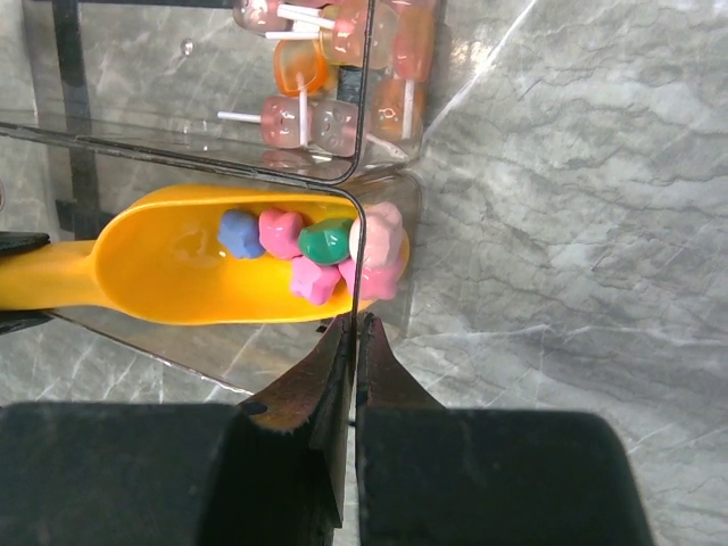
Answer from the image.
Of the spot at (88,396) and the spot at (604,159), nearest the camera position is the spot at (604,159).
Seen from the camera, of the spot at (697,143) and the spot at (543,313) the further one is the spot at (543,313).
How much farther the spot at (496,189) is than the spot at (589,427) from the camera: 131 mm.
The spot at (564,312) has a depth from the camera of 167 mm.
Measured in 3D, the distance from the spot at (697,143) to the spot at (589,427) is 144 mm.
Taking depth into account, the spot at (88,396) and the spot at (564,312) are 312 mm apart.
